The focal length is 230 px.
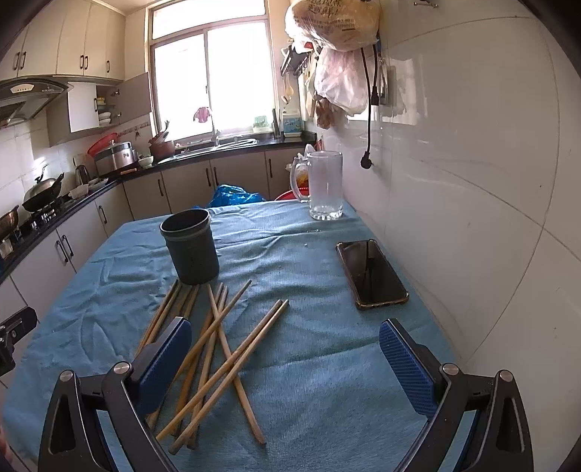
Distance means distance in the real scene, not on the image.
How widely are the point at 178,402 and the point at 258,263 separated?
25.9 centimetres

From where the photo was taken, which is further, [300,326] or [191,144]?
[191,144]

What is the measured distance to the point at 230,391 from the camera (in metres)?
0.189

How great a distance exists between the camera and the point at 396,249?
605mm

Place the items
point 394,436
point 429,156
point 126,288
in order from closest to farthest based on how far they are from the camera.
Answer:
point 394,436, point 126,288, point 429,156

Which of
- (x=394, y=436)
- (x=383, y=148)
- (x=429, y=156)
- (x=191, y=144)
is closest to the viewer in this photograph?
(x=394, y=436)

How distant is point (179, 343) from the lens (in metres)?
0.089

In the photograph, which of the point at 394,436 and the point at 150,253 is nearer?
the point at 394,436

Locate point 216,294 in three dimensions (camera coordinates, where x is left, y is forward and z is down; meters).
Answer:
(0.112, 0.324, 0.087)

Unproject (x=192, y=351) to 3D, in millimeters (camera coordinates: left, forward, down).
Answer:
(115, 227, 134)

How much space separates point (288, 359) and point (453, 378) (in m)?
0.202

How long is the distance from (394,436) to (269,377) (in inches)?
5.64

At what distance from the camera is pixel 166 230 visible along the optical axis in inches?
12.80

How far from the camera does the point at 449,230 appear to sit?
37.2cm

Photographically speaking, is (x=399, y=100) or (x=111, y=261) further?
(x=399, y=100)

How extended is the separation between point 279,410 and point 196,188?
1.534 meters

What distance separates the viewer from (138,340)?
0.786 feet

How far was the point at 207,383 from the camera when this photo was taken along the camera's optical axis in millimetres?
183

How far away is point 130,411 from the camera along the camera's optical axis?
3.9 centimetres

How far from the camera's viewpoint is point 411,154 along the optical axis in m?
0.466

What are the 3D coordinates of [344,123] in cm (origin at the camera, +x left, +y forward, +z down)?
(-22.6, 86.2, -47.5)

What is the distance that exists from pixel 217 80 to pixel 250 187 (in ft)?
3.802

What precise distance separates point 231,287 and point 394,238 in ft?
1.566
